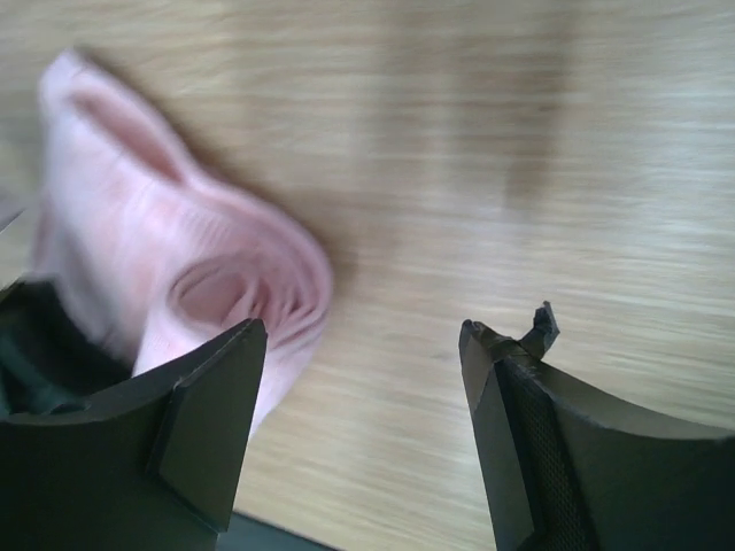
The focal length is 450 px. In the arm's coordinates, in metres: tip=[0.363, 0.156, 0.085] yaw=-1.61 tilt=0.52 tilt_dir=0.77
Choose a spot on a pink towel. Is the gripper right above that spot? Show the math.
Pink towel: pixel (162, 255)
Spot straight below the gripper: (422, 243)
Error right in the picture: about -0.134 m
Error up in the picture: about -0.020 m
Picture right, in the arm's axes = (cos(yaw), sin(yaw)) = (cos(-1.61), sin(-1.61)) = (-0.039, -0.999)
Picture up, in the arm's axes = (-sin(yaw), cos(yaw)) = (0.999, -0.039)
Move = error right * picture right + error up * picture up = -0.134 * (-0.039, -0.999) + (-0.020) * (0.999, -0.039) = (-0.015, 0.135) m
Goal = tip + move = (0.363, 0.156) + (-0.015, 0.135) = (0.348, 0.291) m
Distance to move = sqrt((-0.015)^2 + 0.135^2) = 0.136 m
Lined up (within 0.02 m)? 0.136 >= 0.02, so no
